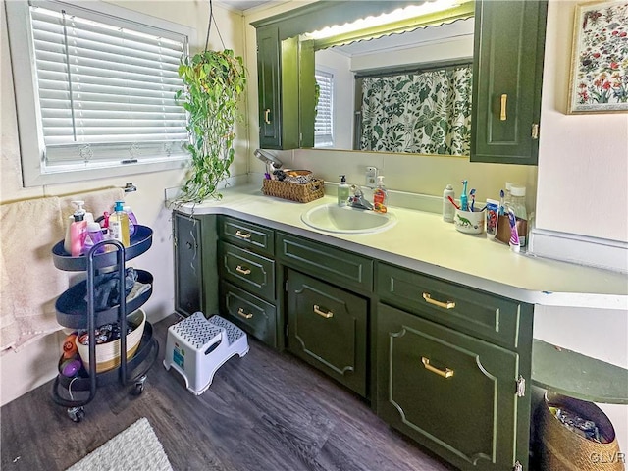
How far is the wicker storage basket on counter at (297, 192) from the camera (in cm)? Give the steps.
Opposite edges: (261, 190), (324, 190)
Actual size: about 39.3 cm
Size in pixels = 324 - 261 = 63 px
Focal length: about 380 px
Depth = focal length * actual size / size in pixels = 380 * 39.3 / 63 = 237.0 cm
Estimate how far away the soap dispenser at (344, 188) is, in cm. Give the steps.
Opposite edges: (343, 174), (343, 206)
Actual size: about 18.4 cm
Size in pixels = 206 - 174 = 32 px
Depth = focal length * actual size / size in pixels = 380 * 18.4 / 32 = 218.5 cm
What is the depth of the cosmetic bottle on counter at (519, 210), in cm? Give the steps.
Opposite edges: (517, 185), (520, 246)
Actual size: about 24.3 cm
Size in pixels = sqrt((520 - 517)^2 + (246 - 185)^2) = 61 px
Depth = focal length * actual size / size in pixels = 380 * 24.3 / 61 = 151.4 cm
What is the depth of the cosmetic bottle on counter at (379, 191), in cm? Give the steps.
Opposite edges: (378, 175), (380, 212)
Actual size: about 20.5 cm
Size in pixels = sqrt((380 - 378)^2 + (212 - 175)^2) = 37 px
Depth = focal length * actual size / size in pixels = 380 * 20.5 / 37 = 210.5 cm
